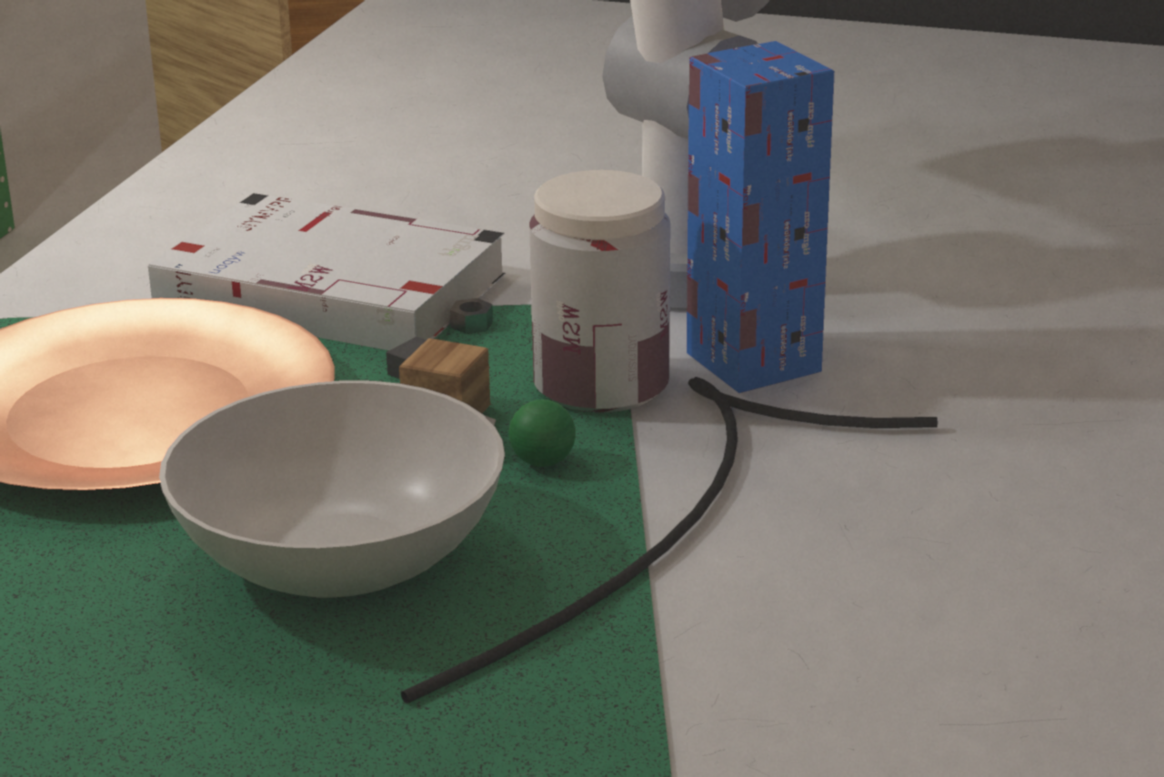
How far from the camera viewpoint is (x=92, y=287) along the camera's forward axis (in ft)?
5.026

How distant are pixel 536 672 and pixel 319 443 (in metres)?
0.232

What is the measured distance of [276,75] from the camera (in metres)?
1.938

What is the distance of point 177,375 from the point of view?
4.565ft

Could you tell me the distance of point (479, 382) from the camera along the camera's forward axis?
4.373 ft

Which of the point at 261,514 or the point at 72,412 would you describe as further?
the point at 72,412

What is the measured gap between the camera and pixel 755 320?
4.441 feet

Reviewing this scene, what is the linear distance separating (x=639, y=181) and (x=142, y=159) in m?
2.240

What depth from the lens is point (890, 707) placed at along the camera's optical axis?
1.070m

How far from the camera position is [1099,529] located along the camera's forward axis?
121.9 centimetres

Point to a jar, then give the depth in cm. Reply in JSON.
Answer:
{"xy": [600, 290], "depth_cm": 130.2}

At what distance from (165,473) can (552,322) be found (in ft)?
0.912

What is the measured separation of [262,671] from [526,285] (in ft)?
1.619

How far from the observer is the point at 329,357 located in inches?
54.12

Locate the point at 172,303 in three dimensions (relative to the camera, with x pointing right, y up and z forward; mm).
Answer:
(-276, 57, 1452)

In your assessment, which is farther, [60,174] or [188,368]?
[60,174]

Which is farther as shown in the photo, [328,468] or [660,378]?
[660,378]

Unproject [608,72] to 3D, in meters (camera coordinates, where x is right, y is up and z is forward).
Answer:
(0.018, 0.214, 1.457)
